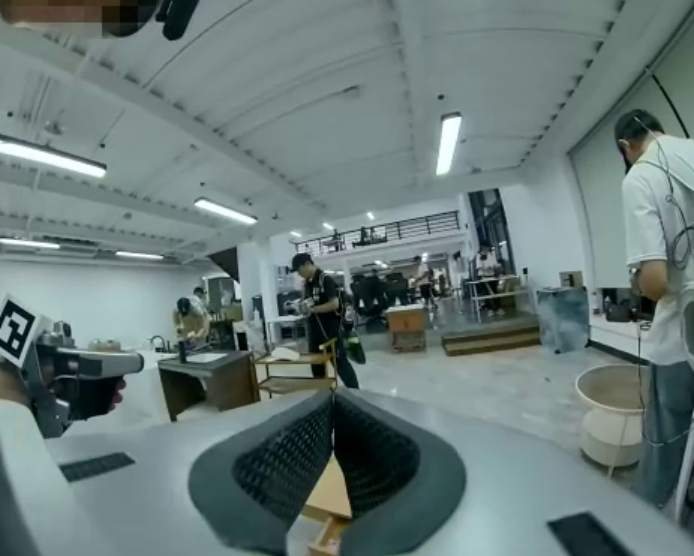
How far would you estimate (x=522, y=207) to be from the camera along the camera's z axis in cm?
346.9

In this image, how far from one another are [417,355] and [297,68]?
3759mm

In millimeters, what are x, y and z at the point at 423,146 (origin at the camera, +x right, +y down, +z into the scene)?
(967, -1646, 2537)

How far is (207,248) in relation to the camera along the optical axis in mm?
4606

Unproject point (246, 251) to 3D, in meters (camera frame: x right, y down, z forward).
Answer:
(-2.221, -0.602, 4.724)

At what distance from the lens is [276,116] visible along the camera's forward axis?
1.815 m

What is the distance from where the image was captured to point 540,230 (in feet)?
9.991

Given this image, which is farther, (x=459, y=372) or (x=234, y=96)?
(x=459, y=372)

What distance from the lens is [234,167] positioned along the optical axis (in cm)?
216.9

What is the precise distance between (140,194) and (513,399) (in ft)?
16.493

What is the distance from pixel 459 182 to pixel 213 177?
151.50 inches

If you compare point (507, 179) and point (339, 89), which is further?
point (507, 179)

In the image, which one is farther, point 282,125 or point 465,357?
point 465,357

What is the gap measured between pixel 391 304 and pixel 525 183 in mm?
3327

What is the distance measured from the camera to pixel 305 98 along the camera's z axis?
1.659 metres

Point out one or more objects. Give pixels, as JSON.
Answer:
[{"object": "drawer", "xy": [326, 538]}]

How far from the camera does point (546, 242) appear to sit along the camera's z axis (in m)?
2.925

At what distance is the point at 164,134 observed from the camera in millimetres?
1584
